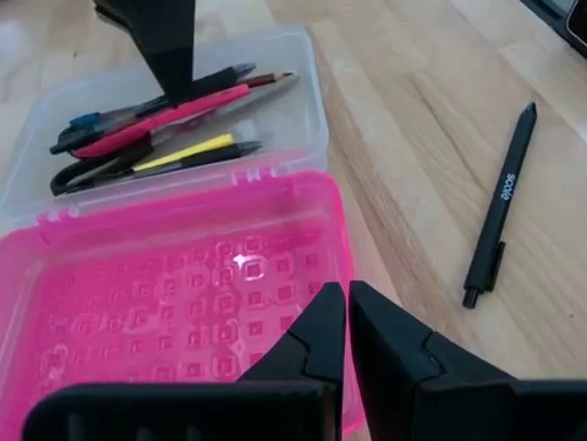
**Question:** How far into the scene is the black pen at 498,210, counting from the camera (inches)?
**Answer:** The camera is 8.6 in from the black pen at 498,210.

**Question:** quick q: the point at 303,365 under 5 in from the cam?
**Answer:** Yes

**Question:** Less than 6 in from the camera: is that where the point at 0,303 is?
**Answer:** No

